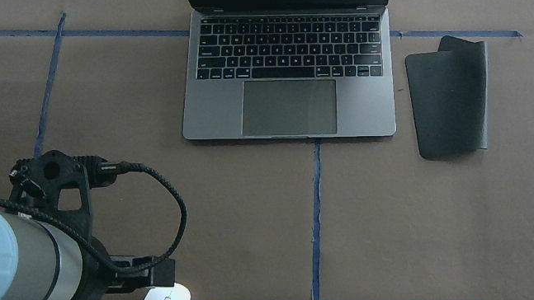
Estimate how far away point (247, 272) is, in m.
0.767
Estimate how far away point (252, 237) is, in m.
0.789
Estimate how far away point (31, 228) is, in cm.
39.3
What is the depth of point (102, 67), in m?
0.871
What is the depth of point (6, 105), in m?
0.852
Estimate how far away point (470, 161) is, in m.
0.828
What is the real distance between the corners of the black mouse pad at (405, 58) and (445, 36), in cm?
7.2
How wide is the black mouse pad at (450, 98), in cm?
10.7
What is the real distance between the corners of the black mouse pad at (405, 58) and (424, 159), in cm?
16.2
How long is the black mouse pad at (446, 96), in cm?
19.3
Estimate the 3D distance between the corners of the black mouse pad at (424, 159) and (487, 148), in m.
0.091
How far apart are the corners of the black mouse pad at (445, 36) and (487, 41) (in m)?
0.064
